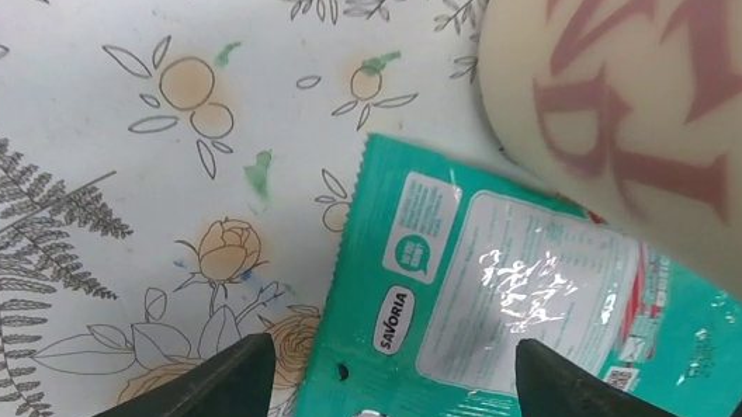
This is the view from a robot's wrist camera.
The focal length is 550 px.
Compared with the left side of the image, does the right side show more or less of the beige bottle at column 672, row 80?
More.
Measuring the beige bottle at column 672, row 80's sideways offset from the gripper along the camera's left-to-right axis, is it negative or positive?
Positive.
